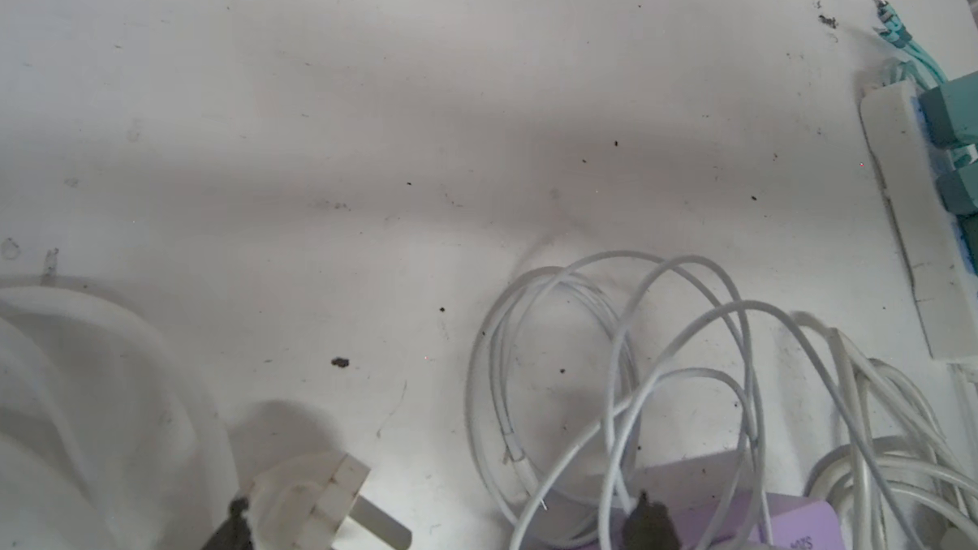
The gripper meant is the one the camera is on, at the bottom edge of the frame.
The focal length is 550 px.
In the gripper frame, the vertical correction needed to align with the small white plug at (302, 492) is 5.3 cm down.
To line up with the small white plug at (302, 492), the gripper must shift left.
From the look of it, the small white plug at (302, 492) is 16.5 cm from the camera.
